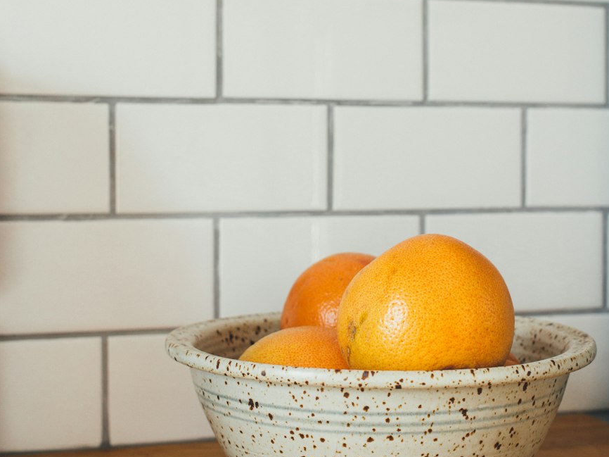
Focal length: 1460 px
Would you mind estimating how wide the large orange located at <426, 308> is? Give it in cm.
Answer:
~9.5 centimetres
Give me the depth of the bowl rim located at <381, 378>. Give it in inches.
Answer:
~30.6 inches
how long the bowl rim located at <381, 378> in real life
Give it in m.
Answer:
~0.235 metres
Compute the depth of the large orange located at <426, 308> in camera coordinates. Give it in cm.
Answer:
~79.9 centimetres
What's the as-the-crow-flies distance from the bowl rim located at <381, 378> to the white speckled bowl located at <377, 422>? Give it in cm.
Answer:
~2.9 centimetres
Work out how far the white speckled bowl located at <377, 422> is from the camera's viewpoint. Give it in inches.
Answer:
~31.2 inches
